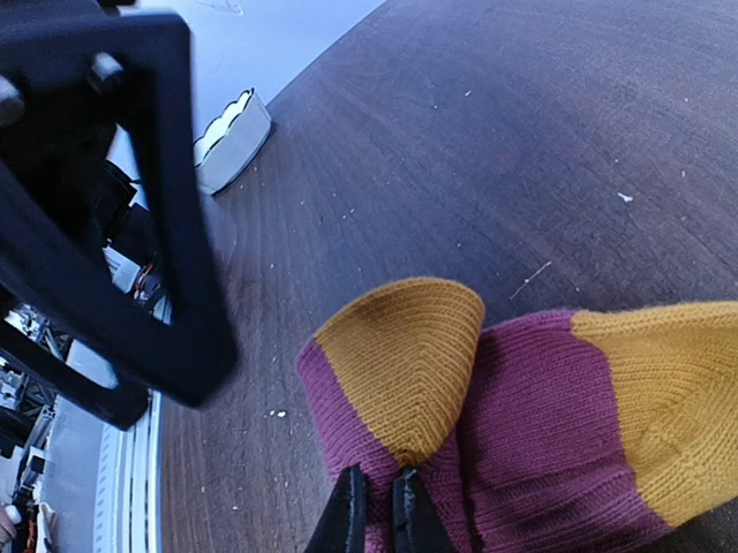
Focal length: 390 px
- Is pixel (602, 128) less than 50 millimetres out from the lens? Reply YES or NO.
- NO
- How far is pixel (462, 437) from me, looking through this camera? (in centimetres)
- Maybe 9.3 centimetres.
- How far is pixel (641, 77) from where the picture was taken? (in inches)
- The camera is 4.7 inches from pixel (641, 77).
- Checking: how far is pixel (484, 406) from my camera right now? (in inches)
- It's roughly 3.7 inches from the lens.
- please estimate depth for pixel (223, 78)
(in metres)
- Roughly 0.519 metres from the viewpoint.
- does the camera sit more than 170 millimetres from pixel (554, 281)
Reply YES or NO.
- NO
